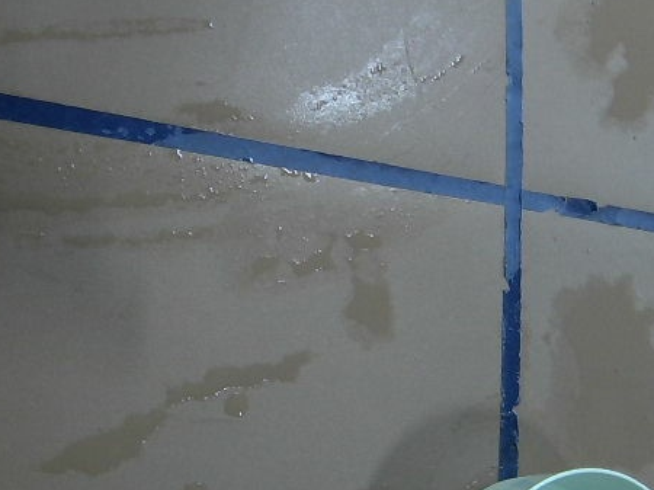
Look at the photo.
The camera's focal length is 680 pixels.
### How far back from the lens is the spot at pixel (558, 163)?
The spot at pixel (558, 163) sits about 0.349 m away.

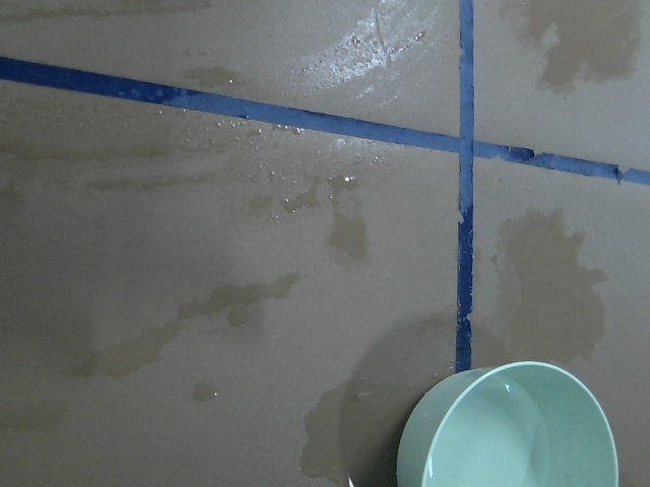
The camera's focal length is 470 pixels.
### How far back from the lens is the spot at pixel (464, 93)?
The spot at pixel (464, 93) sits about 0.286 m away.

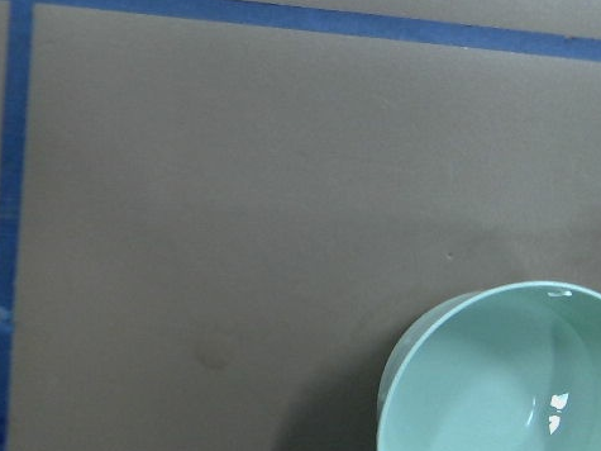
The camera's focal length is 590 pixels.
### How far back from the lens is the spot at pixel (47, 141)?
The spot at pixel (47, 141) sits about 0.239 m away.

